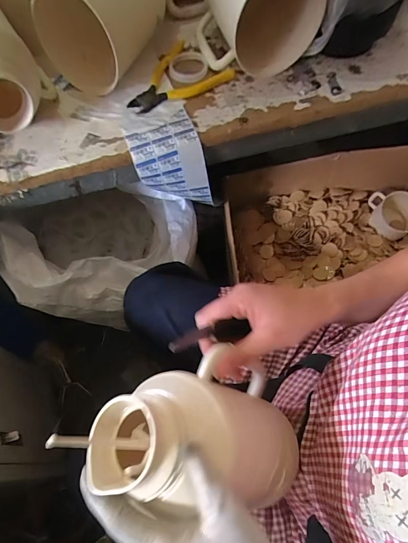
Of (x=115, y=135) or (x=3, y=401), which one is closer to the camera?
(x=115, y=135)

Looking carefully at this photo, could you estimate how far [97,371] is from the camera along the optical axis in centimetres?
106.6

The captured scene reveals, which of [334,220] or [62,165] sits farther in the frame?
[334,220]

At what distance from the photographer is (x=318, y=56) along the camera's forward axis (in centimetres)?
64.9

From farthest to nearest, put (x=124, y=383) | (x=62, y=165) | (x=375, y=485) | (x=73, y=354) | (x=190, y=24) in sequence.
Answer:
1. (x=73, y=354)
2. (x=124, y=383)
3. (x=190, y=24)
4. (x=62, y=165)
5. (x=375, y=485)

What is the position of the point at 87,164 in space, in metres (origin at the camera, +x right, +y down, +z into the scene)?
(-0.178, -0.149, 0.543)

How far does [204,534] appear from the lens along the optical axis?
7.98 inches

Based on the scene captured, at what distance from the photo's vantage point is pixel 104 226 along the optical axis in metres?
0.84

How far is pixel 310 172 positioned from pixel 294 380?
1.641 feet

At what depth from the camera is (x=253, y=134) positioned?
0.59 m

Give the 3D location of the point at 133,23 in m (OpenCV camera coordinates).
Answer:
(-0.161, -0.518, 0.871)

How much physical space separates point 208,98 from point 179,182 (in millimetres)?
137

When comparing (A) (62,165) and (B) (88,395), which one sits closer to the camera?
(A) (62,165)

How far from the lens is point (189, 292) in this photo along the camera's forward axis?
0.54 meters

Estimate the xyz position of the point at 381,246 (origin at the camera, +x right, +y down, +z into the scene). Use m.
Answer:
(0.379, -0.036, 0.784)

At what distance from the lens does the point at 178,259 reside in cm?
68.3

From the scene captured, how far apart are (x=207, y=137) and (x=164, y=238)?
0.730ft

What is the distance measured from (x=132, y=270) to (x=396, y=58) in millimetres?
558

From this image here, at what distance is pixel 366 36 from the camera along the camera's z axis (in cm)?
63.6

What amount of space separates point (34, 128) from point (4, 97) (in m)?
0.07

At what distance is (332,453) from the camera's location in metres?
0.30

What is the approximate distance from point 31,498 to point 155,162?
0.88m

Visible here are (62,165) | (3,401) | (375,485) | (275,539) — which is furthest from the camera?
(3,401)
